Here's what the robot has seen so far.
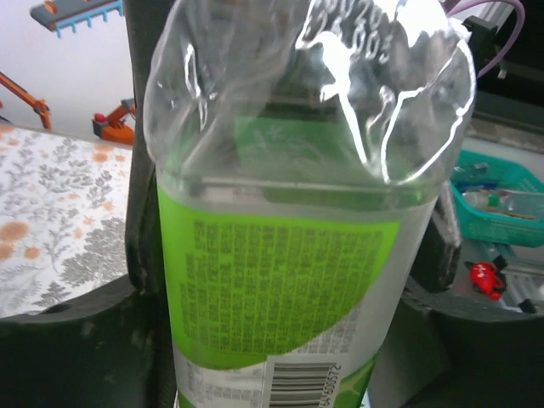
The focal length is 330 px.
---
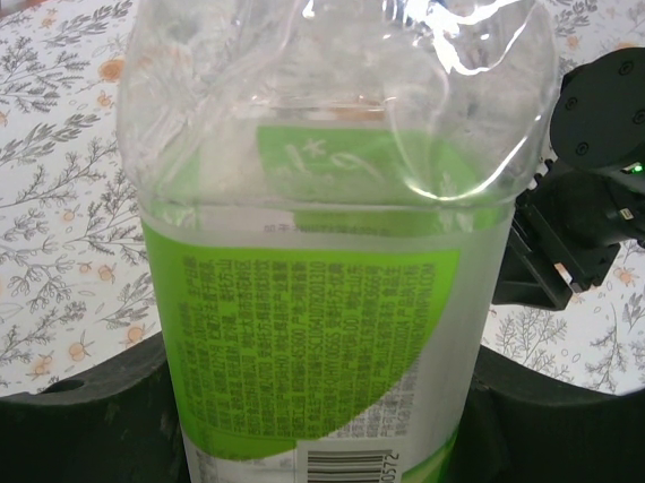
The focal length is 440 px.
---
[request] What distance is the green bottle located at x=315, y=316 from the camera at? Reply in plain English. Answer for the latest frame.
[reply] 5.7 cm.
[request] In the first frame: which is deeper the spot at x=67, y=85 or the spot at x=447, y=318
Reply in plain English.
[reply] the spot at x=67, y=85
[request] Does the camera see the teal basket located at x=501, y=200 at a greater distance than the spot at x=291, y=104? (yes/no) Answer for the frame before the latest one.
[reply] Yes
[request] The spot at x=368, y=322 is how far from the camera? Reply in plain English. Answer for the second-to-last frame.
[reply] The depth is 6.9 cm.
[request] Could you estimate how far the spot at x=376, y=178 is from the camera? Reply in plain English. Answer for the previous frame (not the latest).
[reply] Its depth is about 5.3 cm.
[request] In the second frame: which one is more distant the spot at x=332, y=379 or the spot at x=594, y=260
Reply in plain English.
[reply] The spot at x=594, y=260, by depth.
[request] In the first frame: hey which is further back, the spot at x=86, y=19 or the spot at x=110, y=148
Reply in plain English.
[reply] The spot at x=110, y=148 sits farther back.
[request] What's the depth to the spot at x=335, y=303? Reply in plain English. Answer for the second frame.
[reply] Around 5.6 cm.
